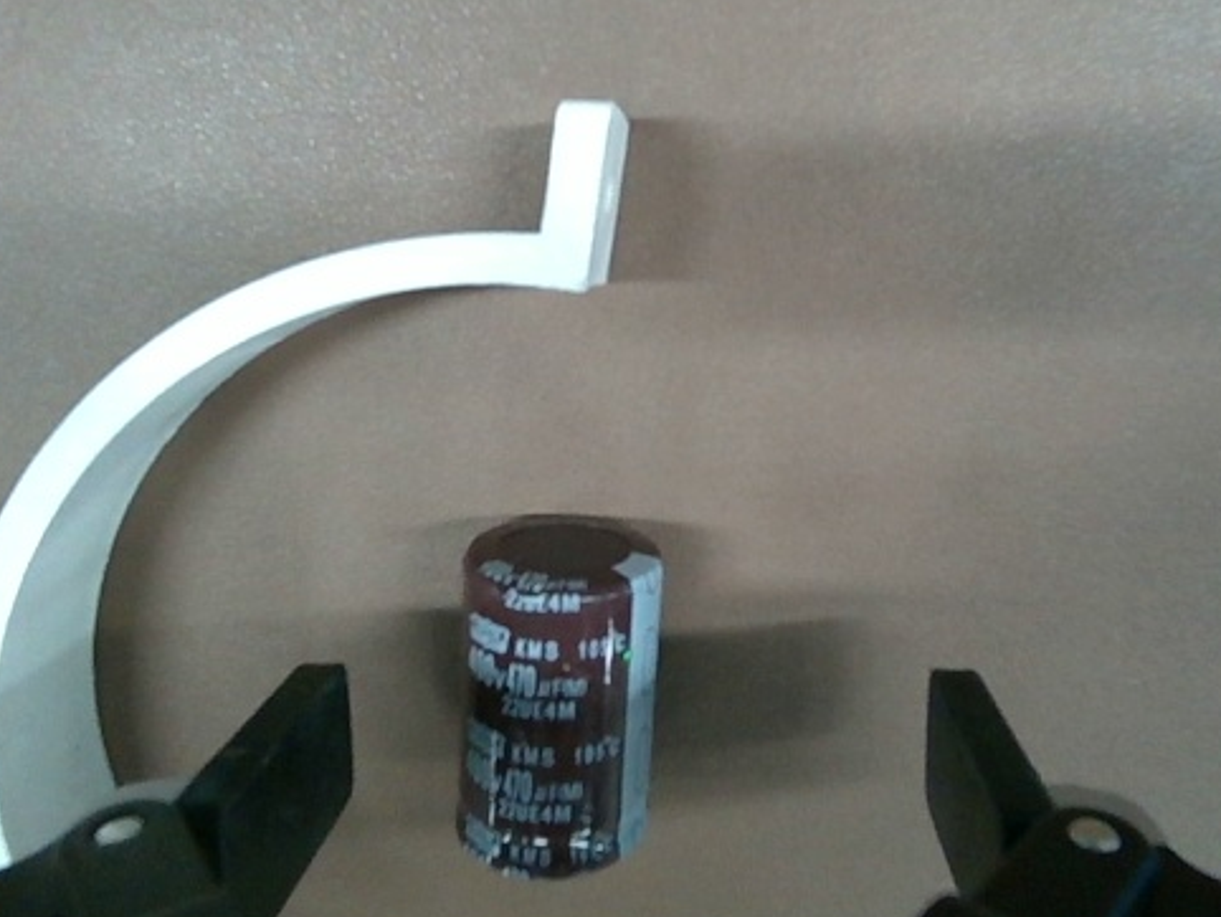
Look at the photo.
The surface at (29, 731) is 1.9 cm above the tabletop.
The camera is 15.5 cm above the tabletop.
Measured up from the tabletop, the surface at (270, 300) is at 2.5 cm.
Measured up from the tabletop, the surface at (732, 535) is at 0.0 cm.
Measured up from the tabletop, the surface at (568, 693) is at 2.8 cm.
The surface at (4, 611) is 2.5 cm above the tabletop.
